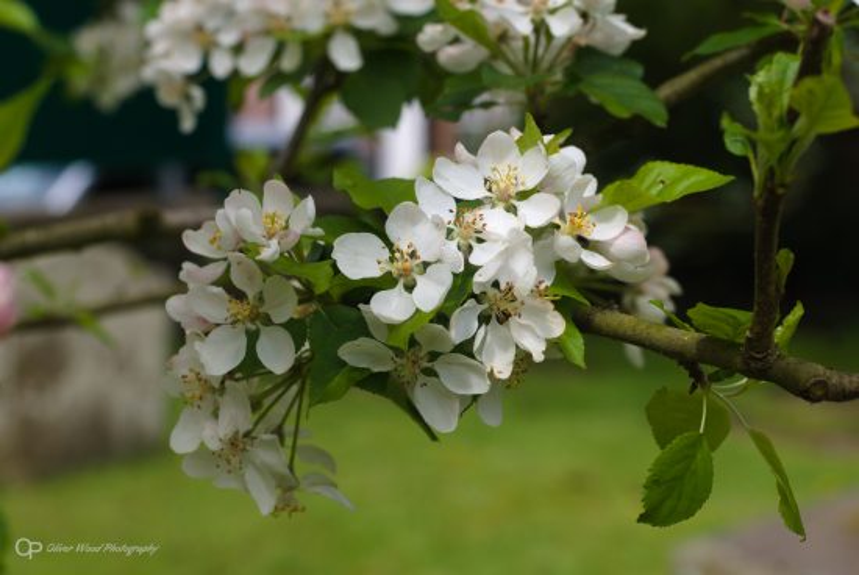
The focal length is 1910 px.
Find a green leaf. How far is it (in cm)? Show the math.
Position in the image: (661, 185)
Opposite edges: (603, 196), (733, 177)
Size in pixels = sqrt((733 - 603)^2 + (196 - 177)^2) = 131 px
Real size ≈ 3.9 cm
Distance from the camera = focal length * real size / size in pixels = 1910 * 3.9 / 131 = 56.9 cm
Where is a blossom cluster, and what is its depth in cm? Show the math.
Position in the image: (411, 314)
Opposite edges: (172, 389), (636, 216)
Size in pixels = sqrt((636 - 172)^2 + (389 - 216)^2) = 495 px
Real size ≈ 14.4 cm
Distance from the camera = focal length * real size / size in pixels = 1910 * 14.4 / 495 = 55.6 cm
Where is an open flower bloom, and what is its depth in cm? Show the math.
Position in the image: (424, 371)
Opposite edges: (347, 342), (484, 392)
Size in pixels = sqrt((484 - 347)^2 + (392 - 342)^2) = 146 px
Real size ≈ 4.2 cm
Distance from the camera = focal length * real size / size in pixels = 1910 * 4.2 / 146 = 54.9 cm
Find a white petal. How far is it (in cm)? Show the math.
Position in the image: (367, 355)
Opposite edges: (339, 349), (392, 360)
Size in pixels = sqrt((392 - 339)^2 + (360 - 349)^2) = 54 px
Real size ≈ 1.5 cm
Distance from the camera = focal length * real size / size in pixels = 1910 * 1.5 / 54 = 53.1 cm
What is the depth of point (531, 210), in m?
0.550
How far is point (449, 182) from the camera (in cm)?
56.2
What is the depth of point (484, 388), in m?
0.544
